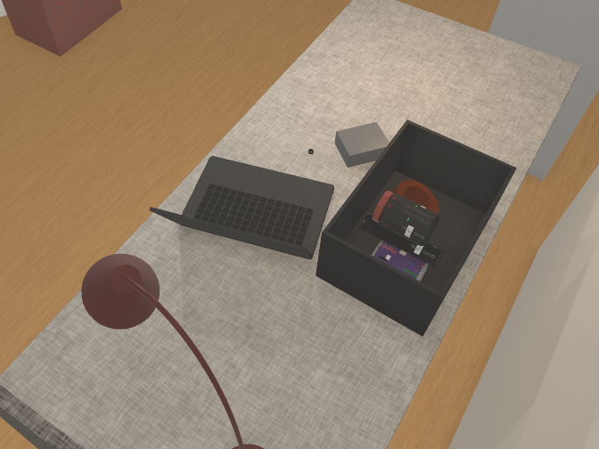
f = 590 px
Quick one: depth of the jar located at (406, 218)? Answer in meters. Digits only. 1.19
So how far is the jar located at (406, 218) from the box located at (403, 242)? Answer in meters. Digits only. 0.08
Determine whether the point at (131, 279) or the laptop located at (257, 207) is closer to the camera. point at (131, 279)
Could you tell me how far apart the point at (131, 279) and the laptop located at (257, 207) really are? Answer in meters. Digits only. 0.65
